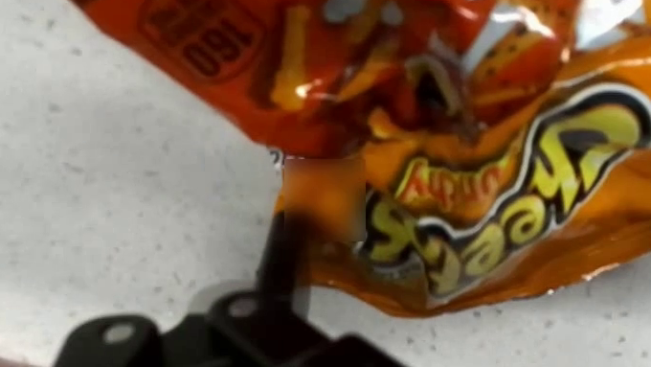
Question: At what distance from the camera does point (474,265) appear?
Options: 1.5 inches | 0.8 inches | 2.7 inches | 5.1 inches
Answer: 5.1 inches

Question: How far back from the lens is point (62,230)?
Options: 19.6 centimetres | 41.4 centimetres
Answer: 19.6 centimetres

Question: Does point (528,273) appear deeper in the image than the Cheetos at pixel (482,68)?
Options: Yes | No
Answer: Yes

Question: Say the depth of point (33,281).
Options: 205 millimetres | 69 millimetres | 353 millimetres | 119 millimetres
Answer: 205 millimetres

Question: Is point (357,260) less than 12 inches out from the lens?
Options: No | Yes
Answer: Yes

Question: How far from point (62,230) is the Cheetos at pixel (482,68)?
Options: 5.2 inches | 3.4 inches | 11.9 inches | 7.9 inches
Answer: 5.2 inches

